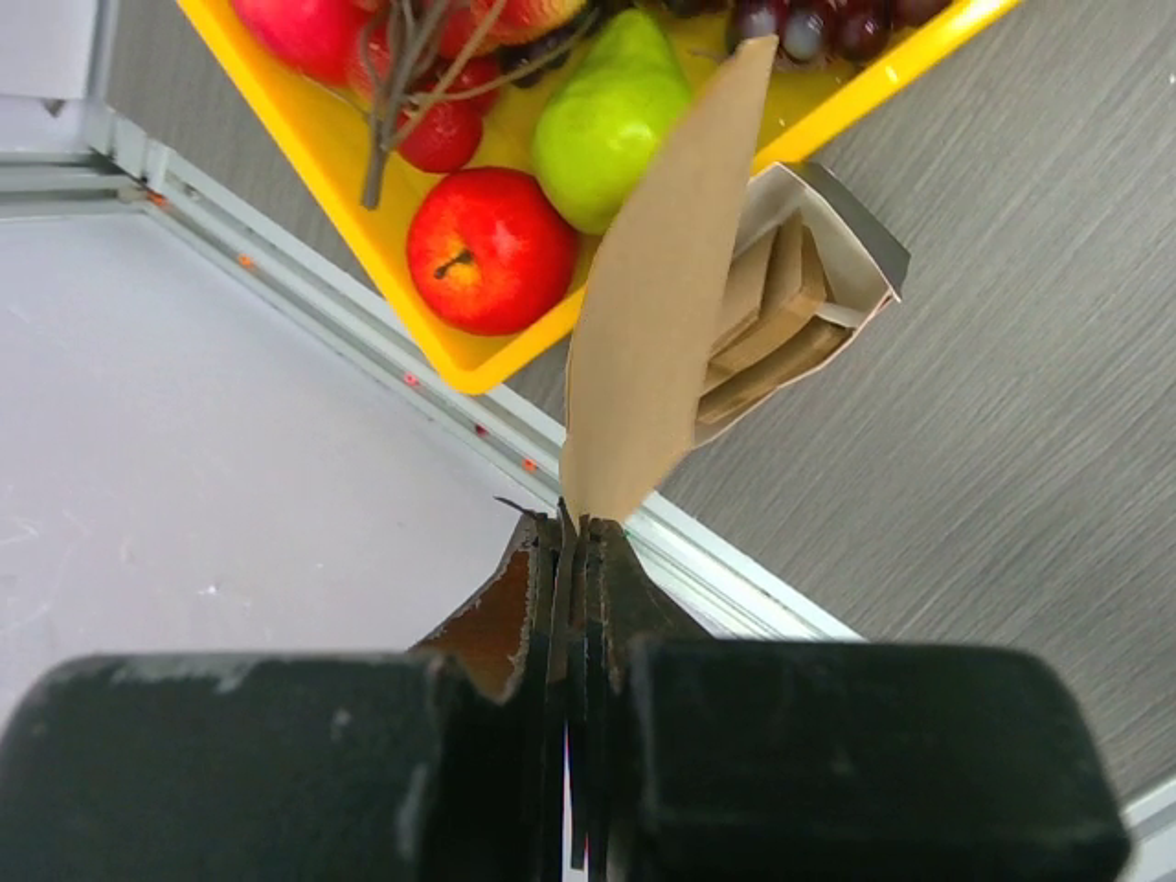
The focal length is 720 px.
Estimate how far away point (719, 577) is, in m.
0.41
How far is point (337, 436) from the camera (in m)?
0.43
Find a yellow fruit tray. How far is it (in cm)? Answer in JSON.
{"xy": [320, 133], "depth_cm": 34.4}
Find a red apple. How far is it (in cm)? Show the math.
Location: (491, 248)
Opposite edges: (437, 186), (539, 316)
Span in the image = sqrt((539 - 437)^2 + (316 - 186)^2) = 165 px
Physical span ≈ 7.1 cm
Depth = focal length * physical span / span in the image = 720 * 7.1 / 165 = 31.0 cm
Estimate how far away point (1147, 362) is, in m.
0.30
